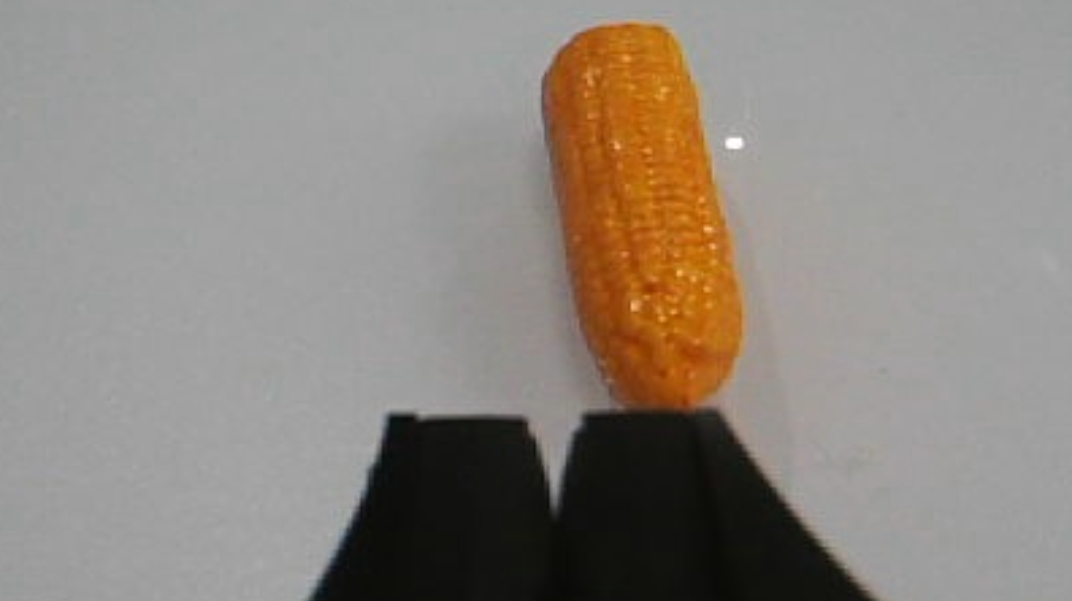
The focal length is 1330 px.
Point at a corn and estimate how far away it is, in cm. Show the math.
Location: (637, 196)
Endpoints: (564, 233), (718, 202)
Apparent size = √((718 − 564)² + (233 − 202)²) = 157 px
True size ≈ 3.8 cm
Distance from the camera = focal length × true size ÷ apparent size = 1330 × 3.8 ÷ 157 = 32.2 cm
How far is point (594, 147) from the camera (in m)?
0.338
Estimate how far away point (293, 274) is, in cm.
37.1
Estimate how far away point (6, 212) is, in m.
0.404
